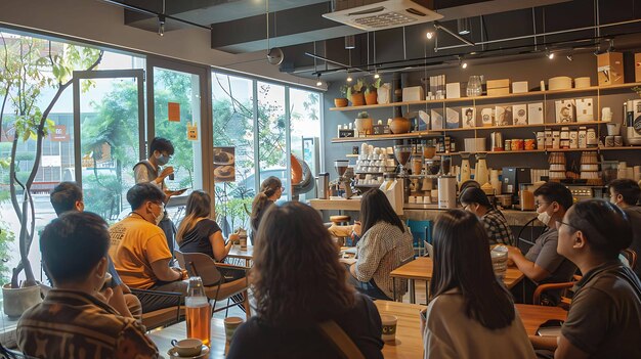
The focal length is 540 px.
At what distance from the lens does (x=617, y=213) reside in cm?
208

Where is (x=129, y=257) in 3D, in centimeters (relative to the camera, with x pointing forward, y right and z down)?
(350, -124, 50)

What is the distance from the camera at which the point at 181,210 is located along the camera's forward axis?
270 inches

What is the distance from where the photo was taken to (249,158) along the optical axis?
329 inches

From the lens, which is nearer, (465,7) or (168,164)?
(465,7)

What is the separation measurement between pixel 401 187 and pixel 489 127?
9.52 ft

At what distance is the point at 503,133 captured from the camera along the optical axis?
857 centimetres

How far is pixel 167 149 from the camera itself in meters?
5.70

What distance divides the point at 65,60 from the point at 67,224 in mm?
4545

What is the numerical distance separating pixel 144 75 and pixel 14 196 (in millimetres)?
1947

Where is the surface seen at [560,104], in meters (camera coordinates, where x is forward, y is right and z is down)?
(7.98, 3.55, -1.11)

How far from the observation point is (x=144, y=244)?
11.5 ft

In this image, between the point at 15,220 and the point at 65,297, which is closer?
the point at 65,297

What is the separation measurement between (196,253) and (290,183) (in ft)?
16.6

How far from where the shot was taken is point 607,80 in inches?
297

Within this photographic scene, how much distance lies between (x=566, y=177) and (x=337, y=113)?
13.7ft

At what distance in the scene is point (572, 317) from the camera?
1.92m

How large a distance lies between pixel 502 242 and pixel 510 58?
16.5 ft

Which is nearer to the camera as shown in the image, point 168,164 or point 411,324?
point 411,324

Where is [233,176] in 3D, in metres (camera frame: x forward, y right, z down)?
(7.72, -1.24, -0.04)

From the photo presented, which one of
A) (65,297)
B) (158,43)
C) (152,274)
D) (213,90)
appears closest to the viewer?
(65,297)

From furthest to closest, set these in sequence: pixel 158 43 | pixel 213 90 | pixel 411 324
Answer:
1. pixel 213 90
2. pixel 158 43
3. pixel 411 324

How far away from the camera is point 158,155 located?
568cm
